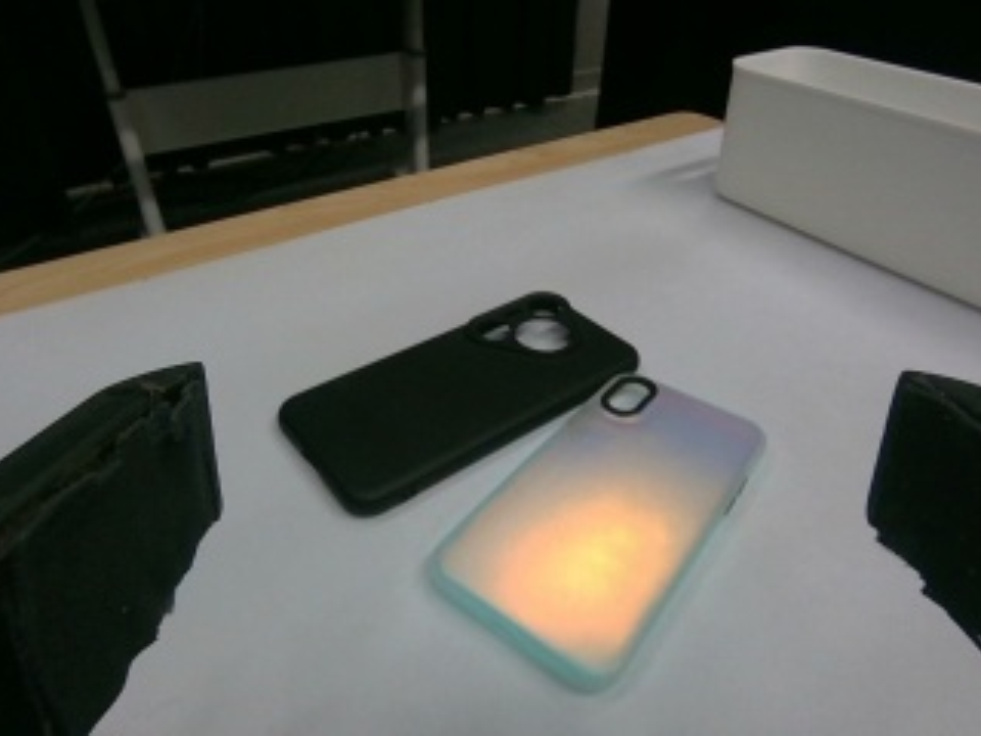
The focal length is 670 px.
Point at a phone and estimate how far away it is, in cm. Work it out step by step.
Pixel: (565, 559)
Edges: (529, 461), (681, 569)
Apparent size = sqrt((681 - 529)^2 + (569 - 461)^2) = 186 px
Real size ≈ 7.1 cm
Depth = focal length * real size / apparent size = 670 * 7.1 / 186 = 25.6 cm
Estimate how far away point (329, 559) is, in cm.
23.8
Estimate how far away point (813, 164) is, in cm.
42.4
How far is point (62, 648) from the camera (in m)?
0.06
